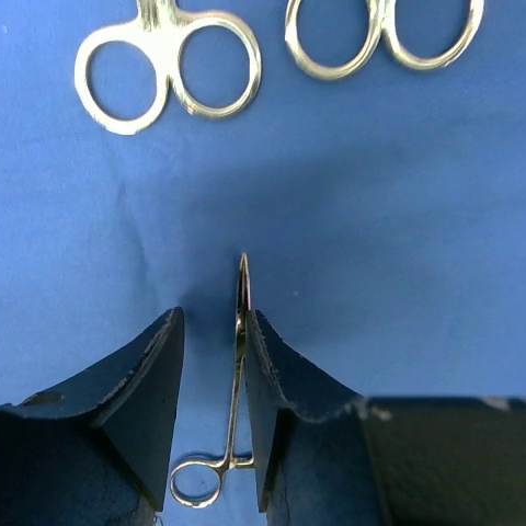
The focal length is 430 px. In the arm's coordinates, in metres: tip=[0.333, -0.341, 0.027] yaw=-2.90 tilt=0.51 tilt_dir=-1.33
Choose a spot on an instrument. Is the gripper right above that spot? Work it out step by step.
Instrument: at (160, 30)
Going straight down, the gripper lands at: (216, 308)
Gap right in the image ≈ -0.015 m
Gap up in the image ≈ 0.088 m
Image right, in the arm's axes = (cos(yaw), sin(yaw)) = (cos(-2.90), sin(-2.90)) = (-0.971, -0.239)
Image up, in the arm's axes = (-sin(yaw), cos(yaw)) = (0.239, -0.971)
Move = gap right × image right + gap up × image up = -0.015 × (-0.971, -0.239) + 0.088 × (0.239, -0.971) = (0.036, -0.082) m
New position = tip + move = (0.333, -0.341) + (0.036, -0.082) = (0.369, -0.423) m
Distance to move = √(0.036² + (-0.082)²) = 0.090 m
Lined up (within 0.02 m)? 0.090 ≥ 0.02, so no
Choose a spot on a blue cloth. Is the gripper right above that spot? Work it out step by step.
Blue cloth: at (401, 205)
Going straight down, the gripper lands at: (216, 308)
Gap right in the image ≈ 0.060 m
Gap up in the image ≈ 0.039 m
Image right, in the arm's axes = (cos(yaw), sin(yaw)) = (cos(-2.90), sin(-2.90)) = (-0.971, -0.239)
Image up, in the arm's axes = (-sin(yaw), cos(yaw)) = (0.239, -0.971)
Move = gap right × image right + gap up × image up = 0.060 × (-0.971, -0.239) + 0.039 × (0.239, -0.971) = (-0.049, -0.052) m
New position = tip + move = (0.333, -0.341) + (-0.049, -0.052) = (0.284, -0.393) m
Distance to move = √((-0.049)² + (-0.052)²) = 0.071 m
Lined up (within 0.02 m)? 0.071 ≥ 0.02, so no
